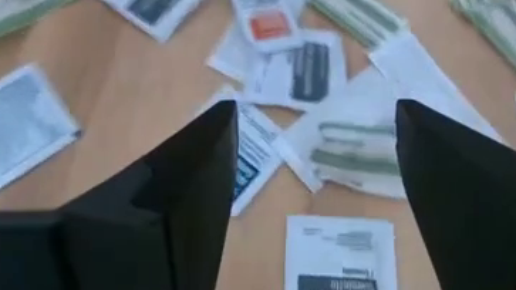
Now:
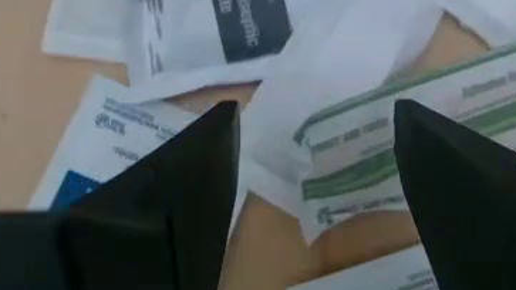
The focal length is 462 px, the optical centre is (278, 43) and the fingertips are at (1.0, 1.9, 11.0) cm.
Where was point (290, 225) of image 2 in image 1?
[300, 183]
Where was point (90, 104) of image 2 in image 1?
[220, 95]
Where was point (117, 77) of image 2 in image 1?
[236, 87]
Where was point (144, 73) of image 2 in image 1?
[250, 90]
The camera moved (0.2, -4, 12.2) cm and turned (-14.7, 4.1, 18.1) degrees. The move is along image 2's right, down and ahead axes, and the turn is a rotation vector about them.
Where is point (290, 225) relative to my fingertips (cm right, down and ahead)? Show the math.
In image 1: (300, 183)
Lens distortion: small
Corrected for the turn = (300, 183) rotated by (14.7, -4.1, -18.1) degrees = (289, 54)
Shift in y = 54 - 225 = -171 px
Pixels from centre = 54 - 43 = 11 px
Depth = (focal length × move down - pixels from centre × move ahead) / shift = (462 × (-4) - 11 × 12.2) / (-171) = (-1848 - 134.2) / (-171) = -1982.2 / (-171) = 11.6 cm
Right of the camera = (x - centre x) × depth / focal length = (290 - 278) × 11.6 / 462 = 0.3 cm
Down from the camera = (y - centre y) × depth / focal length = (225 - 43) × 11.6 / 462 = 4.6 cm
From the fingertips = (right, down, depth) - fingertips = (0.3, 4.6, 11.6) - (1.0, 1.9, 11.0) = (-0.7, 2.7, 0.6) cm
If I closed now, would that point be between the fingertips? no
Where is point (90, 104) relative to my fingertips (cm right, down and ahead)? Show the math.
In image 1: (220, 95)
Lens distortion: small
Corrected for the turn = (220, 95) rotated by (14.7, -4.1, -18.1) degrees = (187, -1)
Shift in y = -1 - 104 = -105 px
Pixels from centre = -1 - 43 = -44 px
Depth = (focal length × move down - pixels from centre × move ahead) / shift = (462 × (-4) - (-44) × 12.2) / (-105) = (-1848 - (-536.8)) / (-105) = -1311.2 / (-105) = 12.5 cm
Right of the camera = (x - centre x) × depth / focal length = (90 - 278) × 12.5 / 462 = -5.1 cm
Down from the camera = (y - centre y) × depth / focal length = (104 - 43) × 12.5 / 462 = 1.7 cm
From the fingertips = (right, down, depth) - fingertips = (-5.1, 1.7, 12.5) - (1.0, 1.9, 11.0) = (-6.1, -0.2, 1.5) cm
If I closed now, would that point be between the fingertips? no
